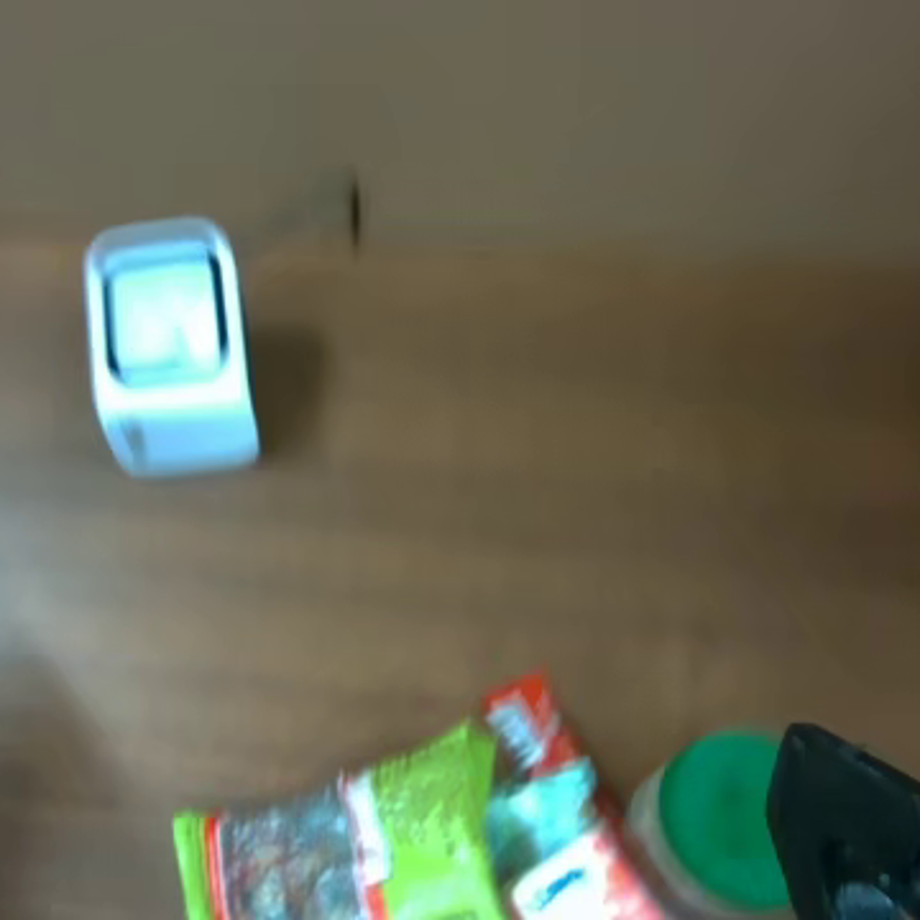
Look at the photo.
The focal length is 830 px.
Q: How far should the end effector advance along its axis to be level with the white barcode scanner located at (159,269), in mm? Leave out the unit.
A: 418
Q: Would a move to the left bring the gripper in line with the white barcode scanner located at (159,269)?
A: yep
